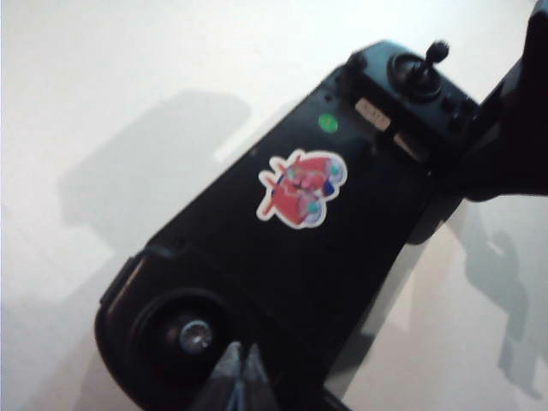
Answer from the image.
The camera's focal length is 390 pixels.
required lateral move for the reddish logo = right
forward distance from fingertips along the approach axis to the reddish logo (cm) = 9.2
